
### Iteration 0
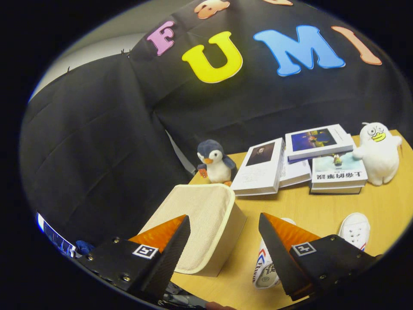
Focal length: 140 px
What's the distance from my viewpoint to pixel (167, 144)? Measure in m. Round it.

Estimated at 1.19 m.

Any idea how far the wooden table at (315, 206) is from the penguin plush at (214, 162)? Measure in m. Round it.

It comes to 0.40 m.

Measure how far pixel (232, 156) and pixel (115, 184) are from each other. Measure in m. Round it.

It's about 0.81 m.

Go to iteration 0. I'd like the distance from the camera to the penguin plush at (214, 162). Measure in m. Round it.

I'd say 0.55 m.


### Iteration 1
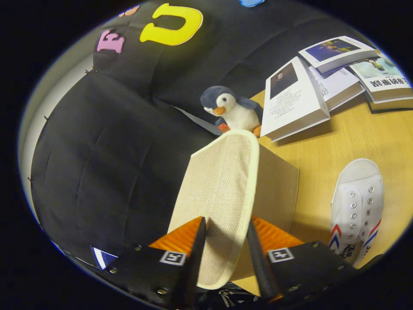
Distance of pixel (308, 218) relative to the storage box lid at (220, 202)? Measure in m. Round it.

It comes to 0.19 m.

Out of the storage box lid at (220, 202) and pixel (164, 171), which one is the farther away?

Pixel (164, 171).

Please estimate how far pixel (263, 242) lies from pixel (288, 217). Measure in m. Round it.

I get 0.17 m.

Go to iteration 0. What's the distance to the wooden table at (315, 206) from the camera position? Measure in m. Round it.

I'd say 0.28 m.


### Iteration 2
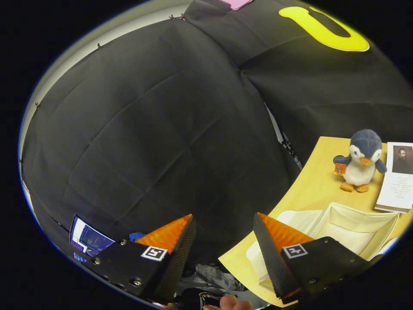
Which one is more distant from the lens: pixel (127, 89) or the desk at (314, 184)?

Farther: pixel (127, 89)

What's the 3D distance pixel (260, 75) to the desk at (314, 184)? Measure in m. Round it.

My estimate is 0.72 m.

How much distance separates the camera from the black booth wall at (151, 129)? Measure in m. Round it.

0.61 m or so.


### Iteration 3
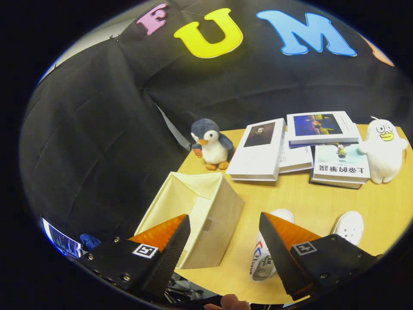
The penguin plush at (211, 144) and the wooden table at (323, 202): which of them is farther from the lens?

That would be the penguin plush.

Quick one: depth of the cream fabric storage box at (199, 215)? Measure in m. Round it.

0.45 m, roughly.

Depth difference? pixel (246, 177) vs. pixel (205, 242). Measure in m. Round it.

Roughly 0.17 m.

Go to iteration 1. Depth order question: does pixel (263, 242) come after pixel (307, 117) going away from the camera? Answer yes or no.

No.

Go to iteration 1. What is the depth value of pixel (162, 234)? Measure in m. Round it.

I'd say 0.78 m.

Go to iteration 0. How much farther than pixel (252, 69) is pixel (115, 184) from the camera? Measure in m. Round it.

0.28 m, approximately.

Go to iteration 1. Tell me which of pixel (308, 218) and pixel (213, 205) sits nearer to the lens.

Pixel (213, 205) is closer to the camera.

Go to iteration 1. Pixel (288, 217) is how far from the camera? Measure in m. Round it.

Close to 0.20 m.

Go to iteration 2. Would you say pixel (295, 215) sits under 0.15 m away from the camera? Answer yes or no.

No.

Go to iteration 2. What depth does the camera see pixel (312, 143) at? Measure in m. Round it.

About 0.70 m.

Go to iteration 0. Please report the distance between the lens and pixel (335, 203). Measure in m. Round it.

Approximately 0.24 m.

